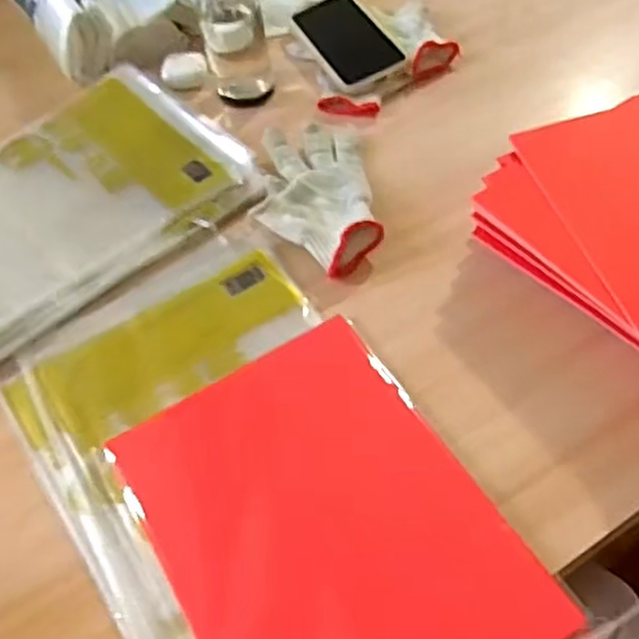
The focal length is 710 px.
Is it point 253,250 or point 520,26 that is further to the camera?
point 520,26

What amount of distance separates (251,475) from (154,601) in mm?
104

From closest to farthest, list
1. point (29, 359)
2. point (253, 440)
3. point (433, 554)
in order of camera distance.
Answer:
point (433, 554) → point (253, 440) → point (29, 359)

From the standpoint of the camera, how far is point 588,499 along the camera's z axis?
49.5cm

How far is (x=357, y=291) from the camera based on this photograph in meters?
0.62

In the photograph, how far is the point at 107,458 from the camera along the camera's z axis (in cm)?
54.6

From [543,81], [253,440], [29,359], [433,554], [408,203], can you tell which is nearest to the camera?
[433,554]

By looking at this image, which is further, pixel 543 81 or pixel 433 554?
pixel 543 81

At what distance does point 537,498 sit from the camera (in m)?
0.50

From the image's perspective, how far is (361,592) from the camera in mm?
476

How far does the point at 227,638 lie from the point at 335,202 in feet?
1.26

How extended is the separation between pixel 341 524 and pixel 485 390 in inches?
5.91

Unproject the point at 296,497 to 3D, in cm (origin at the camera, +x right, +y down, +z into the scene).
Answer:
(-1.6, 12.8, 51.8)

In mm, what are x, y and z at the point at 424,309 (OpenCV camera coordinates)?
(89, -8, 599)

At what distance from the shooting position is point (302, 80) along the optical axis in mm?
804

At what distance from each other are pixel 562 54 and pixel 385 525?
1.972 ft

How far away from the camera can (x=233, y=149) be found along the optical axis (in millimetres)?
702

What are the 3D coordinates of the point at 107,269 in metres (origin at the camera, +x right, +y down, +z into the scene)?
(-0.186, -0.044, 0.646)

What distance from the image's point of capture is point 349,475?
52.6 centimetres

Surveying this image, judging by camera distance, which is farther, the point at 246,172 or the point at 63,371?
the point at 246,172

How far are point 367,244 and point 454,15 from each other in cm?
37.8

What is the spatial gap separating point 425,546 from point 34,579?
0.881 feet

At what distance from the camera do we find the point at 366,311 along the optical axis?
605 millimetres
